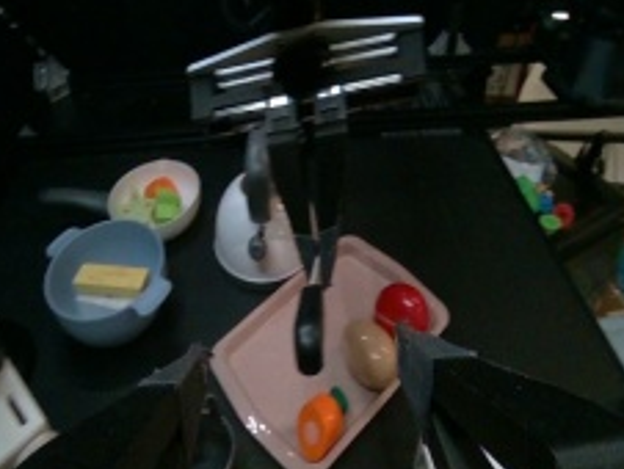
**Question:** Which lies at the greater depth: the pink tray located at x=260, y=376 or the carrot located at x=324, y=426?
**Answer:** the pink tray

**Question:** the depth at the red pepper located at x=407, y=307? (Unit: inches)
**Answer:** about 15.8 in

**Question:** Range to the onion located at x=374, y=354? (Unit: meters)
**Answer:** about 0.382 m

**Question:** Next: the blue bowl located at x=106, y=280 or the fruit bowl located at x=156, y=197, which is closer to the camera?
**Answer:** the blue bowl

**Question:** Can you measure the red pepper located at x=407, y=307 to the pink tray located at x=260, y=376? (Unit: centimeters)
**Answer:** about 14.5 cm

